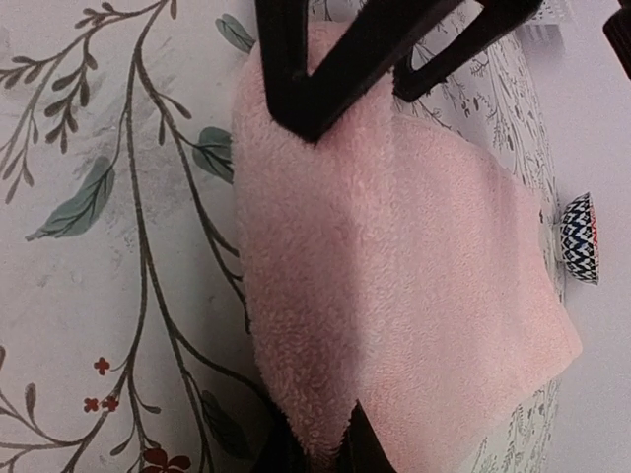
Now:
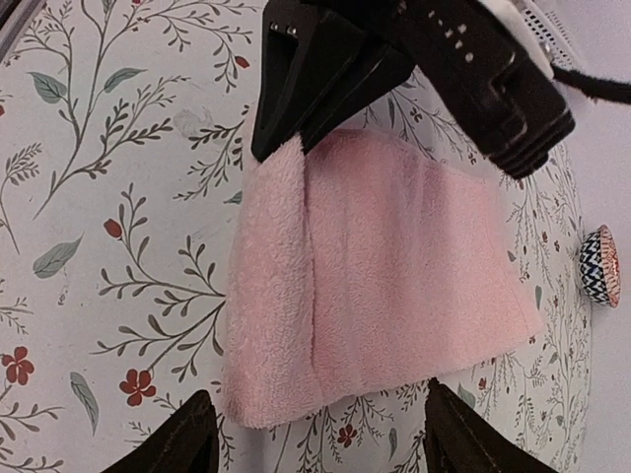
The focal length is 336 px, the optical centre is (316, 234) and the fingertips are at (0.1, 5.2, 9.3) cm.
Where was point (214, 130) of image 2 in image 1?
[11, 69]
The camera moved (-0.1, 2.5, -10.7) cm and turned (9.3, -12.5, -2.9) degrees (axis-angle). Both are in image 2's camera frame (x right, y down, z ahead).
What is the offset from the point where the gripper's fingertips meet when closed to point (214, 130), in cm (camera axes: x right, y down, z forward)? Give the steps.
Same point in image 1: (11, 69)
Lens distortion: too large to triangulate
Depth ≈ 18.0 cm
Right of the camera ≈ -5.9 cm
Down from the camera ≈ -5.9 cm
From the fingertips = (right, down, depth) - fingertips = (-5.9, -5.9, 18.0) - (0.1, 5.2, 9.3) = (-6.0, -11.1, 8.7) cm
If I closed now, would that point be between the fingertips? no
